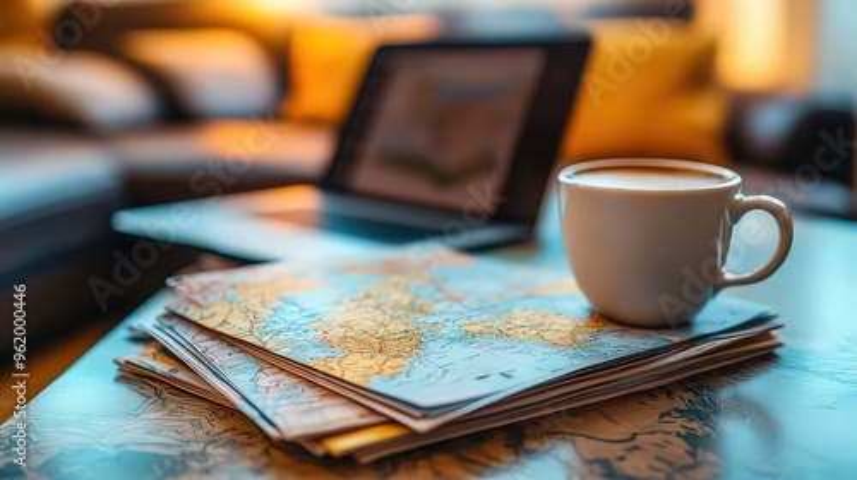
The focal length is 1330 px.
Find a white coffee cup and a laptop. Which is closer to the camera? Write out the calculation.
White coffee cup: pixel (657, 235), depth ≈ 69.1 cm
Laptop: pixel (412, 158), depth ≈ 95.1 cm
Compare the depths: 69.1 < 95.1
Answer: white coffee cup
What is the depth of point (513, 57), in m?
0.940
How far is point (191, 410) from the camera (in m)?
0.664
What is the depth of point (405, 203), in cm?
94.2
